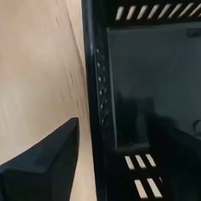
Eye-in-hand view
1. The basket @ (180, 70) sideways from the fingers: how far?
Right: 4.6cm
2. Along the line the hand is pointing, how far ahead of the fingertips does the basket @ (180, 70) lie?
About 3.9cm
